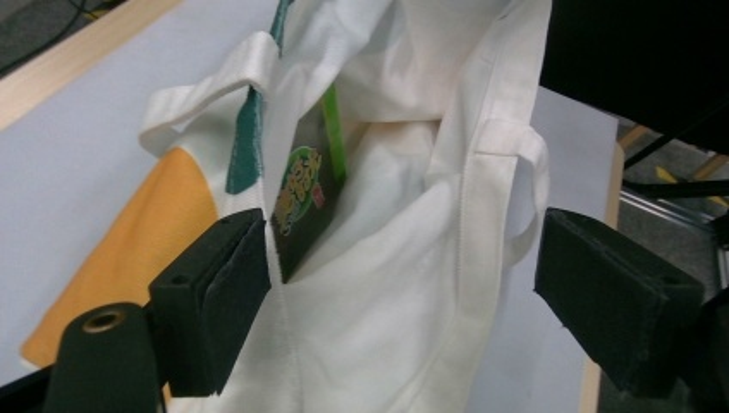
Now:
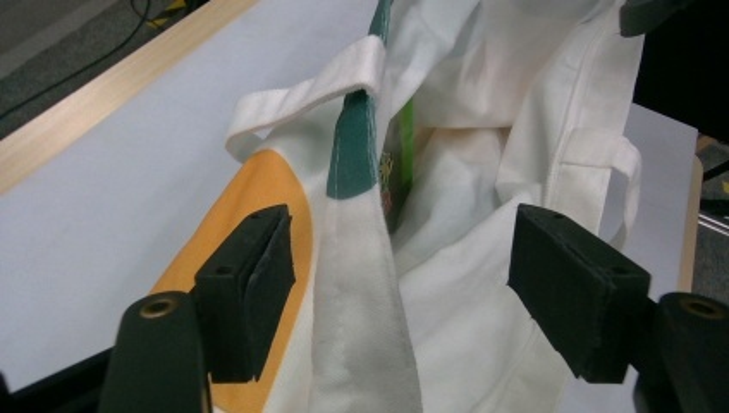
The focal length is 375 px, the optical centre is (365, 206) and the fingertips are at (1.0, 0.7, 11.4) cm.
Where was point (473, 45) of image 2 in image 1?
[395, 40]
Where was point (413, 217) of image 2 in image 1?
[342, 210]
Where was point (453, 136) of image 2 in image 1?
[386, 130]
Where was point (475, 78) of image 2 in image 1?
[401, 72]
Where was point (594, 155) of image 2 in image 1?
[503, 144]
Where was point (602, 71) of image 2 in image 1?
[513, 64]
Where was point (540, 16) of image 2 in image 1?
[461, 11]
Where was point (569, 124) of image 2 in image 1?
[483, 115]
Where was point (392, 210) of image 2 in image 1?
[327, 204]
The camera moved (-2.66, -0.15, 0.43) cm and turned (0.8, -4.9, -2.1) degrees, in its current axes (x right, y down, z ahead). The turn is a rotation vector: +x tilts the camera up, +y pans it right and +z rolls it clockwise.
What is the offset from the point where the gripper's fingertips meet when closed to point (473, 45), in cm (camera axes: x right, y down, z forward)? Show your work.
In image 1: (395, 40)
Lens distortion: small
Without the rotation = (395, 40) rotated by (-0.8, 4.9, 2.1) degrees = (433, 46)
Shift in x = 433 - 473 = -40 px
Pixels from centre = 433 - 365 = 68 px
Depth = (focal length * move right - pixels from centre * move ahead) / shift = (375 * (-2.66) - 68 * 0.43) / (-40) = (-997.5 - 29.24) / (-40) = -1026.74 / (-40) = 25.7 cm
Right of the camera = (x - centre x) * depth / focal length = (473 - 365) * 25.7 / 375 = 7.4 cm
Down from the camera = (y - centre y) * depth / focal length = (45 - 206) * 25.7 / 375 = -11.0 cm
Offset = (right, down, depth) - fingertips = (7.4, -11.0, 25.7) - (1.0, 0.7, 11.4) = (6.4, -11.7, 14.3) cm
Between the fingers? no
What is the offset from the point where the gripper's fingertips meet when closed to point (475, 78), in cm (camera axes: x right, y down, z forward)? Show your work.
In image 1: (401, 72)
Lens distortion: small
Without the rotation = (401, 72) rotated by (-0.8, 4.9, 2.1) degrees = (438, 78)
Shift in x = 438 - 475 = -37 px
Pixels from centre = 438 - 365 = 73 px
Depth = (focal length * move right - pixels from centre * move ahead) / shift = (375 * (-2.66) - 73 * 0.43) / (-37) = (-997.5 - 31.39) / (-37) = -1028.89 / (-37) = 27.8 cm
Right of the camera = (x - centre x) * depth / focal length = (475 - 365) * 27.8 / 375 = 8.2 cm
Down from the camera = (y - centre y) * depth / focal length = (78 - 206) * 27.8 / 375 = -9.5 cm
Offset = (right, down, depth) - fingertips = (8.2, -9.5, 27.8) - (1.0, 0.7, 11.4) = (7.2, -10.2, 16.4) cm
Between the fingers? no
